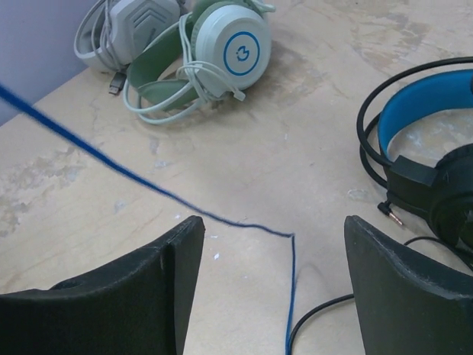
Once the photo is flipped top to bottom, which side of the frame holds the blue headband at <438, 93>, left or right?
right
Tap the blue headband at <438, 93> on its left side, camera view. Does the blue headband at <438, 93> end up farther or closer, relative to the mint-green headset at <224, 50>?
farther
